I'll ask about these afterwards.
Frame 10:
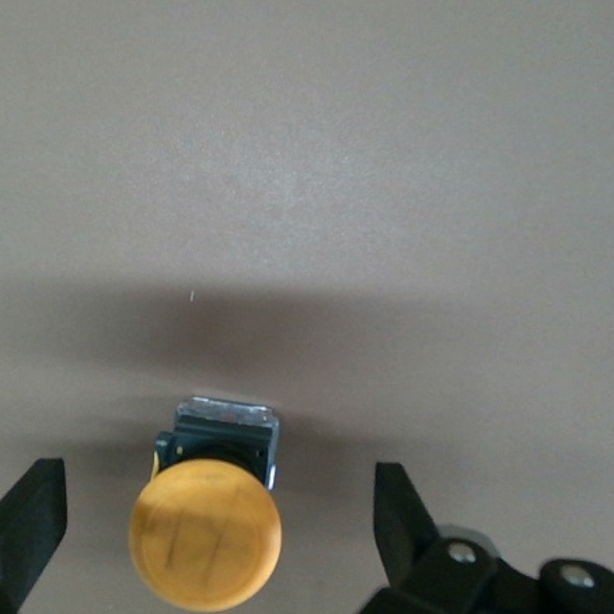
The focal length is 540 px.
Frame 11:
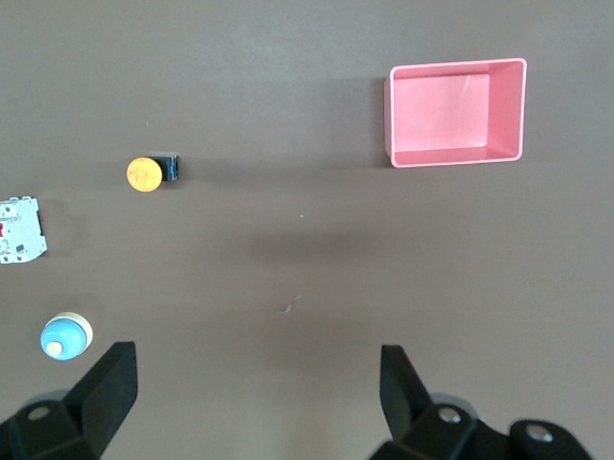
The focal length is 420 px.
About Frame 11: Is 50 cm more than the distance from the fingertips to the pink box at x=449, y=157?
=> yes
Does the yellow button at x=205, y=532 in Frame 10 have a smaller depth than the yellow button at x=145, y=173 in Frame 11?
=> yes
